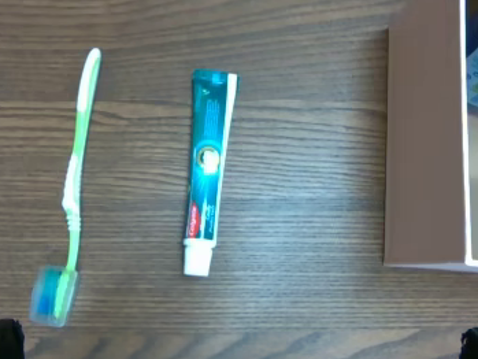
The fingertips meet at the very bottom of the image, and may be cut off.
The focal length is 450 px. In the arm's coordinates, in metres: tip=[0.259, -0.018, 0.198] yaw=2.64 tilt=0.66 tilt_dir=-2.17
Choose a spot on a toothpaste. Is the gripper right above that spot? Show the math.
Toothpaste: at (210, 171)
Spot straight below the gripper: (216, 298)
Offset right in the image ~ -0.007 m
Offset up in the image ~ 0.082 m
Image right, in the arm's axes = (cos(yaw), sin(yaw)) = (cos(2.64), sin(2.64)) = (-0.877, 0.481)
Image up, in the arm's axes = (-sin(yaw), cos(yaw)) = (-0.481, -0.877)
Move = offset right * image right + offset up * image up = -0.007 * (-0.877, 0.481) + 0.082 * (-0.481, -0.877) = (-0.033, -0.075) m
Goal = tip + move = (0.259, -0.018) + (-0.033, -0.075) = (0.226, -0.093) m
Length of the move = sqrt((-0.033)**2 + (-0.075)**2) = 0.082 m
Lined up (within 0.02 m)? 0.082 >= 0.02, so no
